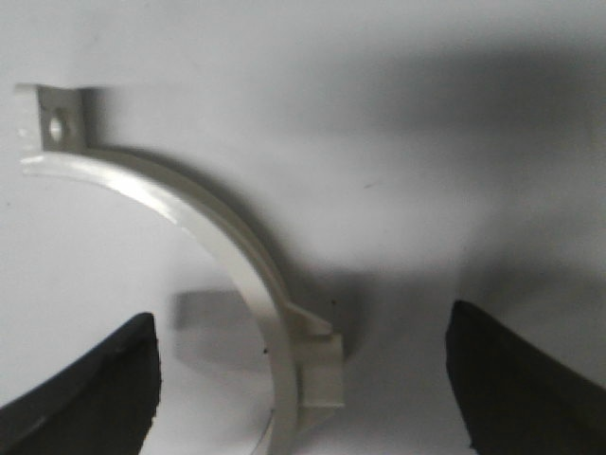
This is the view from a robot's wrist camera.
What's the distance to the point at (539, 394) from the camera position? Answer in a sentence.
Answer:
It's about 7.6 centimetres away.
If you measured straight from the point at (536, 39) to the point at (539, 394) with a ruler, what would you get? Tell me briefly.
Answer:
9.0 centimetres or so.
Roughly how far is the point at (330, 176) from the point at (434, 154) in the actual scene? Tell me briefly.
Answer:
Best guess: 2.9 centimetres.
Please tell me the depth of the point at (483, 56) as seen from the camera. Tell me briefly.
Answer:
Approximately 12.3 centimetres.
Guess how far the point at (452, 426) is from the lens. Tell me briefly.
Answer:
Approximately 13.9 centimetres.
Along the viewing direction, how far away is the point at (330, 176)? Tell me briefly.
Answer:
12.8 centimetres from the camera.
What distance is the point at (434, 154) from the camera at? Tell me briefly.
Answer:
Looks like 12.7 centimetres.
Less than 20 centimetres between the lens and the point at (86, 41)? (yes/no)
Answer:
yes
